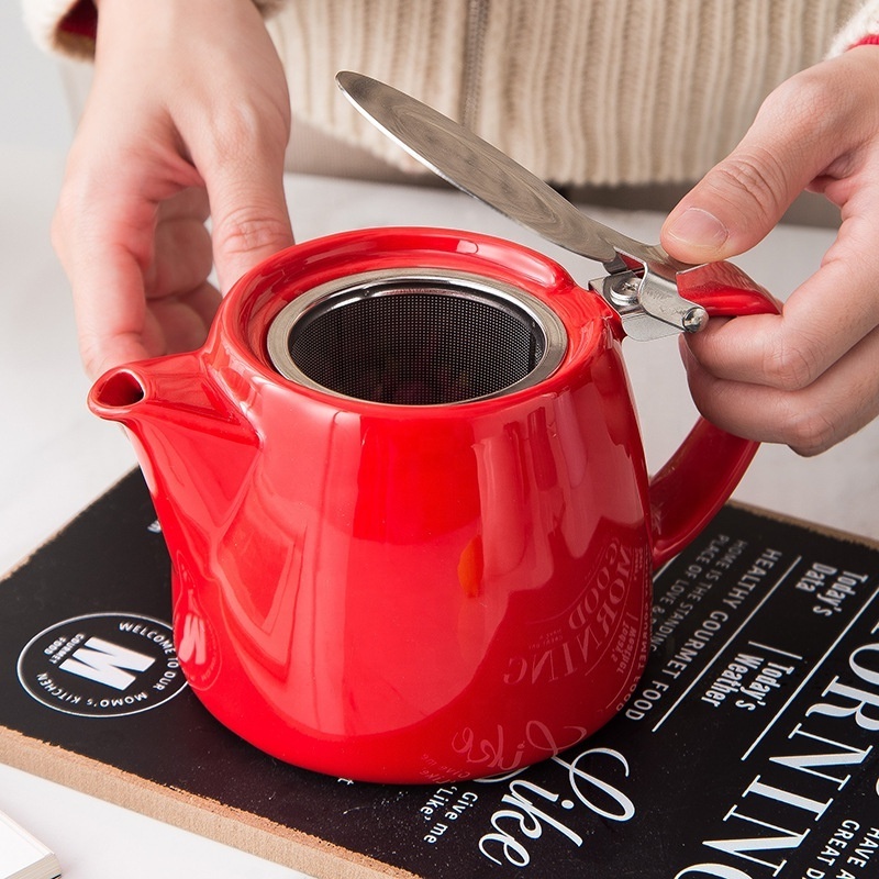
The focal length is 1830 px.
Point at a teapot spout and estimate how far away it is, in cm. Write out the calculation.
Location: (180, 437)
Edge pixels: (136, 363), (226, 516)
Apparent span = √((226 − 136)² + (516 − 363)²) = 178 px
True span ≈ 4.4 cm
Distance = focal length × true span ÷ apparent span = 1830 × 4.4 ÷ 178 = 45.2 cm
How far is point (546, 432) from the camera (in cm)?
43.2
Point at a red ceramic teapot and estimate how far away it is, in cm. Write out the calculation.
Location: (414, 503)
Edge pixels: (151, 487), (705, 520)
Apparent span = √((705 − 151)² + (520 − 487)²) = 555 px
True span ≈ 13.7 cm
Distance = focal length × true span ÷ apparent span = 1830 × 13.7 ÷ 555 = 45.2 cm
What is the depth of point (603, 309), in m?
0.460
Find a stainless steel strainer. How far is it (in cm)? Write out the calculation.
Location: (416, 337)
Edge pixels: (267, 337), (566, 340)
Apparent span = √((566 − 267)² + (340 − 337)²) = 299 px
True span ≈ 7.7 cm
Distance = focal length × true span ÷ apparent span = 1830 × 7.7 ÷ 299 = 47.1 cm
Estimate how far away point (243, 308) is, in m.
0.460
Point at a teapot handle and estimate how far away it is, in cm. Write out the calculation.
Location: (704, 441)
Edge pixels: (663, 564), (733, 265)
Apparent span = √((733 − 663)² + (564 − 265)²) = 307 px
True span ≈ 8.4 cm
Distance = focal length × true span ÷ apparent span = 1830 × 8.4 ÷ 307 = 50.1 cm
